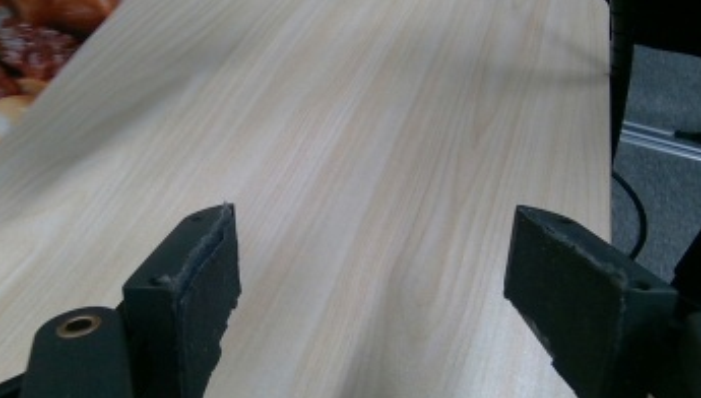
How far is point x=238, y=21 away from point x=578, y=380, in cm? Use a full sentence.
Measured point to point, point x=238, y=21 and point x=578, y=380 are 28.7 cm apart.
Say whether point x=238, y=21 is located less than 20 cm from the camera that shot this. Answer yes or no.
No
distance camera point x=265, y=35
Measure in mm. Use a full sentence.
The range from the camera to point x=265, y=35 is 285 mm.
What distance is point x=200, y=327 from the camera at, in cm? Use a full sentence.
Along the camera's viewing axis, point x=200, y=327 is 7.6 cm out.
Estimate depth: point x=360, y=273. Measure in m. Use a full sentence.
The z-distance from the camera to point x=360, y=273 is 0.180 m.
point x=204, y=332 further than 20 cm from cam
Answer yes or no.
No
